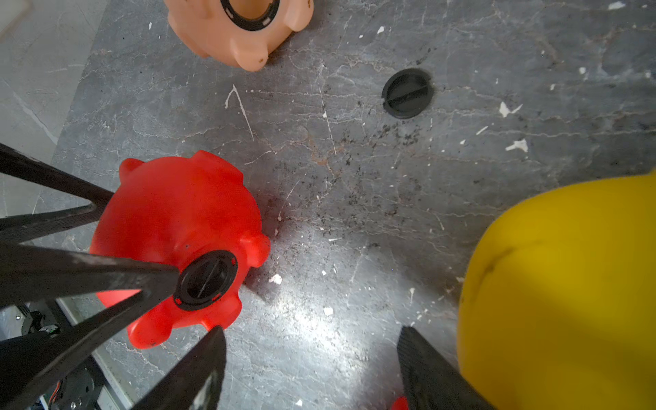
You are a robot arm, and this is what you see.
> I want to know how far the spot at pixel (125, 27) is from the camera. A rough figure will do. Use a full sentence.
The camera sees the spot at pixel (125, 27) at a depth of 0.34 metres.
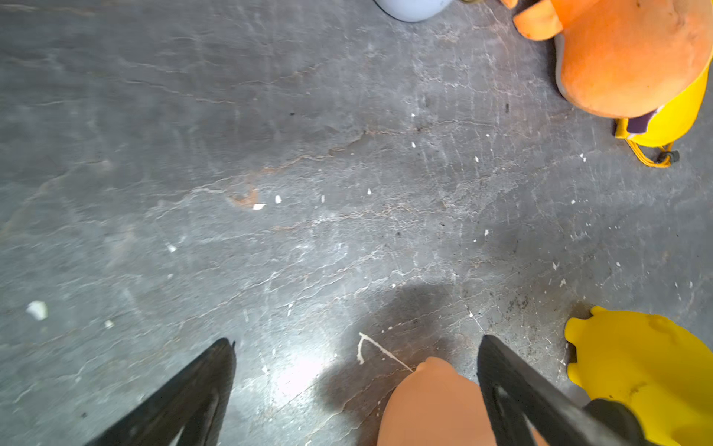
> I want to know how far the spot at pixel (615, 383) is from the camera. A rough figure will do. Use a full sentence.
The camera sees the spot at pixel (615, 383) at a depth of 0.25 metres.
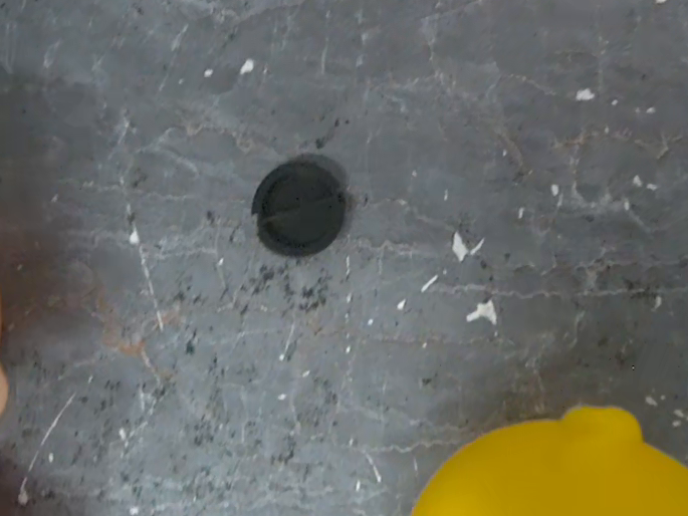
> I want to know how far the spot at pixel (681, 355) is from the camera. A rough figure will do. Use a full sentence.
The camera sees the spot at pixel (681, 355) at a depth of 0.24 metres.
